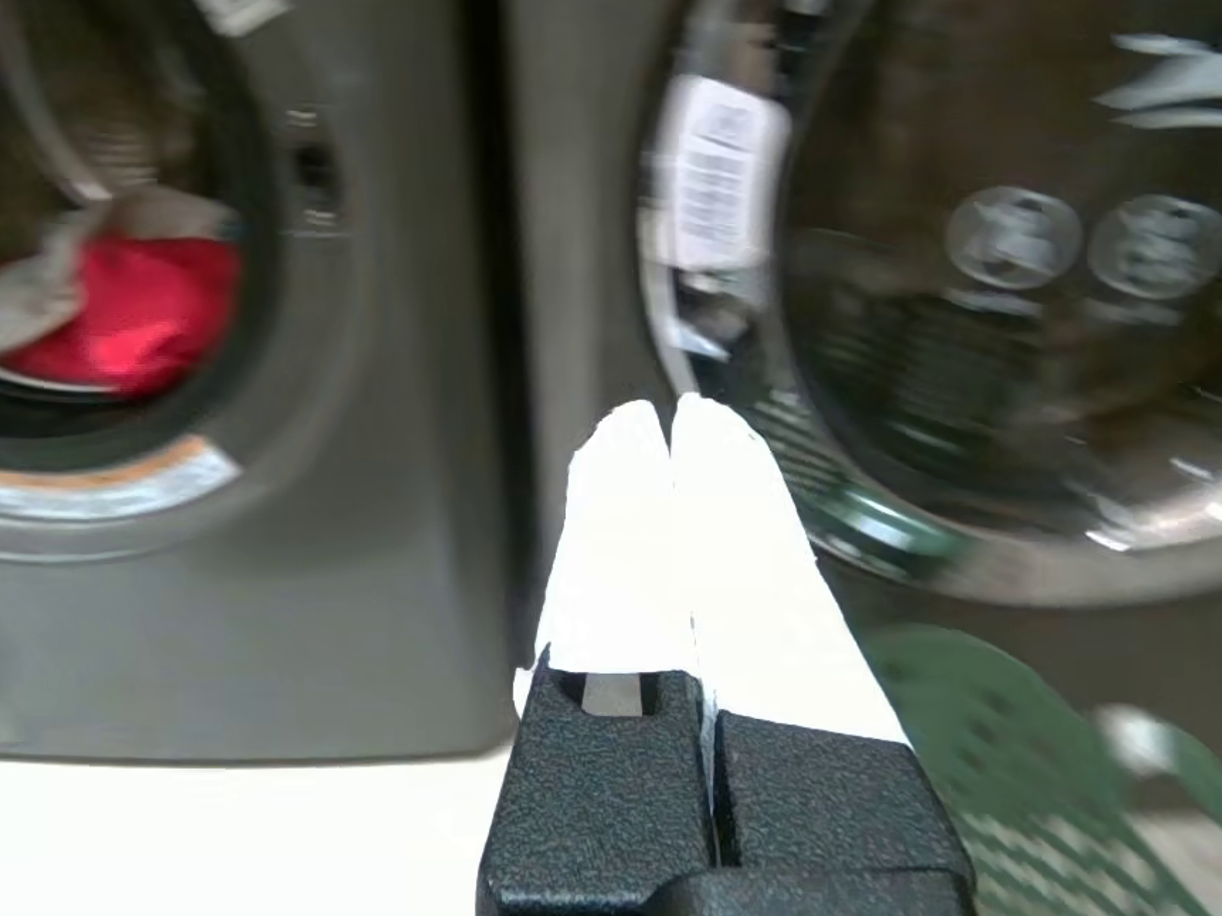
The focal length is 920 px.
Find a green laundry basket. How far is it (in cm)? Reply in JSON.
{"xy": [1082, 892], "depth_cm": 55.6}
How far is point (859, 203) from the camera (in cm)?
47.2
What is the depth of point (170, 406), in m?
0.637
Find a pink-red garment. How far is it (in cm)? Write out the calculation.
Position in the image: (143, 332)
Edges: (102, 385), (133, 240)
Apparent size = sqrt((133 - 102)^2 + (385 - 240)^2) = 148 px
Real size ≈ 11.4 cm
Distance = focal length * real size / apparent size = 920 * 11.4 / 148 = 70.9 cm
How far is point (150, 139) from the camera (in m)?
1.018
